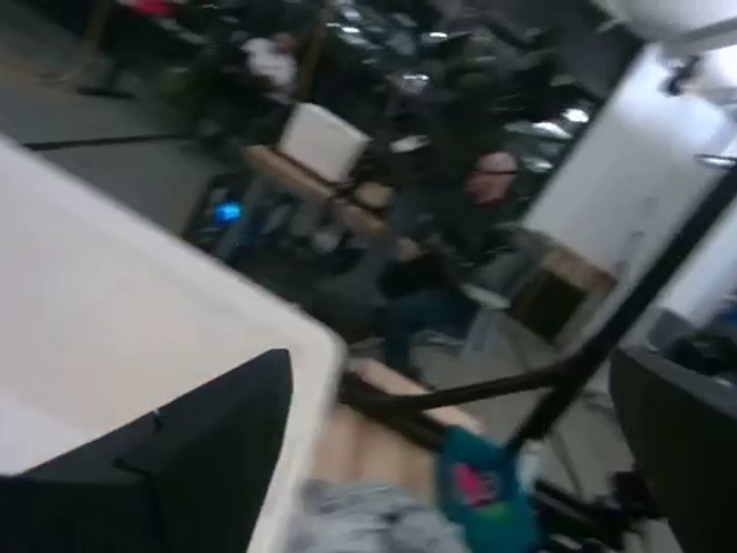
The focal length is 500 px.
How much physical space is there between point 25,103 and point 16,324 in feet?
11.733

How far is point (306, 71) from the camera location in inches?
171.98

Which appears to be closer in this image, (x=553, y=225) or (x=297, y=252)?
(x=297, y=252)

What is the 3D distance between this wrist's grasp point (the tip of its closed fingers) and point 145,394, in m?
0.438

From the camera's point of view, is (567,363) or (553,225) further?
(553,225)

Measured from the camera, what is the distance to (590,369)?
2.413 ft

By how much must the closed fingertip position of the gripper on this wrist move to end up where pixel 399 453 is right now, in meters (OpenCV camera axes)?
(0.030, 0.253, 0.653)

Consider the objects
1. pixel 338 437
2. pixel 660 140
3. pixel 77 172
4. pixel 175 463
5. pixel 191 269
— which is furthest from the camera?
pixel 660 140

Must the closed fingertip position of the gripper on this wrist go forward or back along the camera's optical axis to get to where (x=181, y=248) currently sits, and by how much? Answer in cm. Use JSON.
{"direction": "forward", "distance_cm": 34.8}

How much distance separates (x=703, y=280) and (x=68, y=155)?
190.57 inches

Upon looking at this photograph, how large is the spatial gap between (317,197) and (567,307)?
3.193m

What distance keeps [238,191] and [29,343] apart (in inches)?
84.56

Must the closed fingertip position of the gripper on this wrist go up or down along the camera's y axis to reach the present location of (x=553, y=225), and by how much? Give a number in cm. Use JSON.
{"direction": "up", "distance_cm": 49.1}

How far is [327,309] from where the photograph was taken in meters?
0.777

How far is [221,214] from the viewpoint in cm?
256.1

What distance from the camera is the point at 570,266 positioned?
4.379 m

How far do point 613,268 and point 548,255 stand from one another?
578mm

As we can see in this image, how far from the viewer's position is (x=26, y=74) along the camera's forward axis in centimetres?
363.5

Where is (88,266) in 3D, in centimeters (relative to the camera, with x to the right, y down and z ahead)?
(-24.1, -0.8, 45.0)

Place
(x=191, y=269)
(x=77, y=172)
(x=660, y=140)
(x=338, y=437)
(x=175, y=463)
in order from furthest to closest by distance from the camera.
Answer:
(x=660, y=140)
(x=77, y=172)
(x=338, y=437)
(x=191, y=269)
(x=175, y=463)

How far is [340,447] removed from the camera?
702 mm

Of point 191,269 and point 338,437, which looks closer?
point 191,269

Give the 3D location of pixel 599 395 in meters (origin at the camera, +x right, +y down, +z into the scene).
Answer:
(2.255, 1.163, 4.639)

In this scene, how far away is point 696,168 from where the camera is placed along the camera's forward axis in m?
3.954

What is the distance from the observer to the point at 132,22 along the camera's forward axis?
4.398 m

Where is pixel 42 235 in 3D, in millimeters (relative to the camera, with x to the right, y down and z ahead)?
(-275, -34, 445)

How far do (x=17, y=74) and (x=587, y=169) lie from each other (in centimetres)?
439.4
